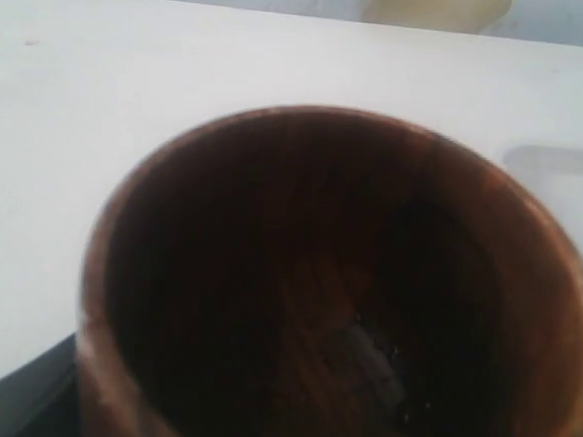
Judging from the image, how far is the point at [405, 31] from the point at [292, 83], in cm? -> The distance is about 14.8 cm.
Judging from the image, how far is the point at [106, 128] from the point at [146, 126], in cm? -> The distance is about 2.2 cm.
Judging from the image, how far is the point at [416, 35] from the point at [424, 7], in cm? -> The distance is about 2.4 cm.
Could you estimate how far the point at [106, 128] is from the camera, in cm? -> Depth: 28.6 cm.
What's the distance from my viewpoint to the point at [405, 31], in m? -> Estimated at 0.430 m.
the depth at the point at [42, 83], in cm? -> It's roughly 31.7 cm from the lens.
